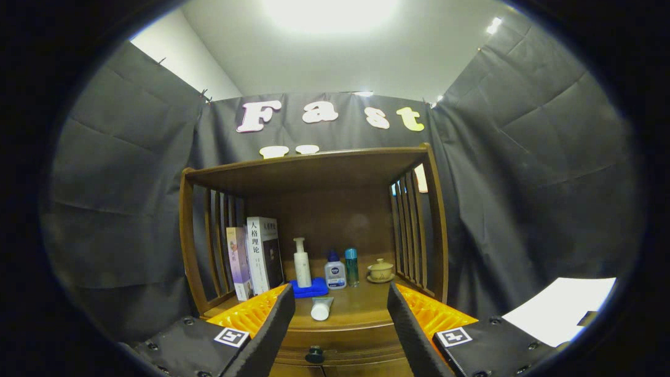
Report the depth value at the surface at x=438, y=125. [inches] Roughly 57.5in
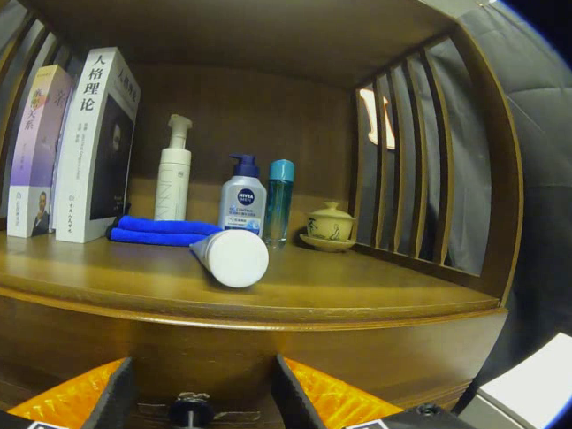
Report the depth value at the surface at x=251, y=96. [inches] Roughly 19.8in
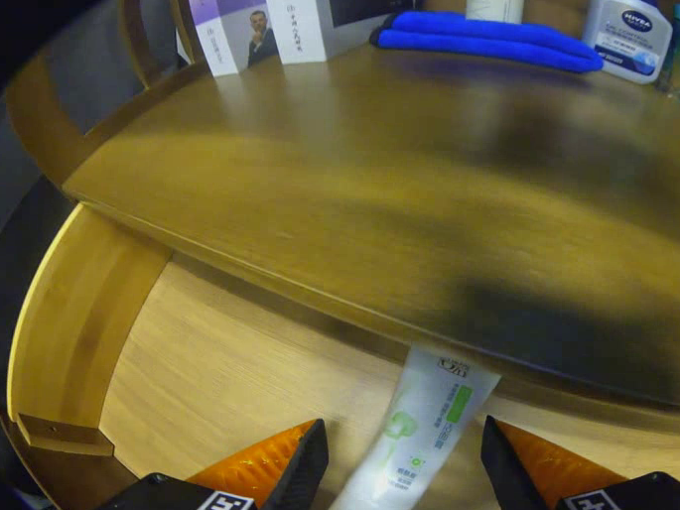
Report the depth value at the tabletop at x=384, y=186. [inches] Roughly 3.5in
